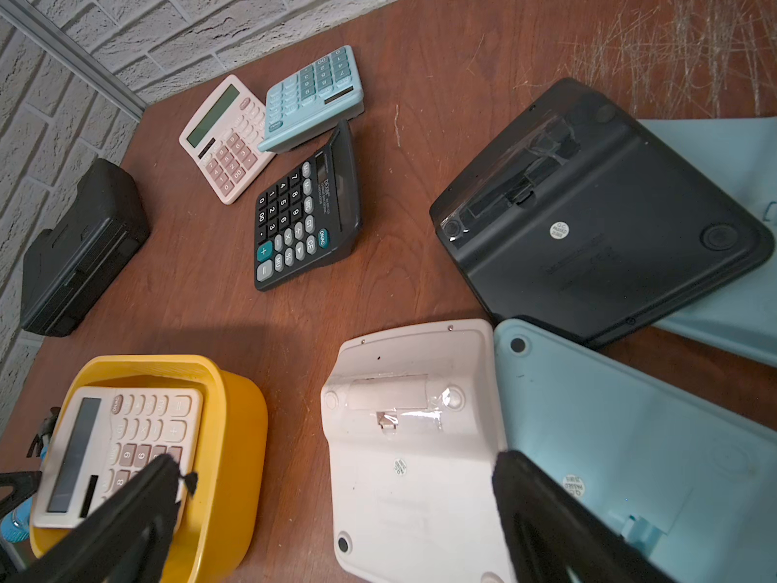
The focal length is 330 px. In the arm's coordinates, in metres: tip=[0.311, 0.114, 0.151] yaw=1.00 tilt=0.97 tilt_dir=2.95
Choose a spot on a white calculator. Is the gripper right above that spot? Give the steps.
White calculator: at (409, 453)
Where the gripper would land: (434, 456)
Error right in the image ≈ -0.015 m
Error up in the image ≈ 0.001 m
Image right, in the arm's axes = (cos(yaw), sin(yaw)) = (cos(1.00), sin(1.00)) = (0.540, 0.841)
Image up, in the arm's axes = (-sin(yaw), cos(yaw)) = (-0.841, 0.540)
Move = error right × image right + error up × image up = -0.015 × (0.540, 0.841) + 0.001 × (-0.841, 0.540) = (-0.009, -0.012) m
New position = tip + move = (0.311, 0.114) + (-0.009, -0.012) = (0.302, 0.102) m
Length of the move = √((-0.009)² + (-0.012)²) = 0.015 m
Lined up (within 0.02 m)? 0.015 < 0.02, so yes
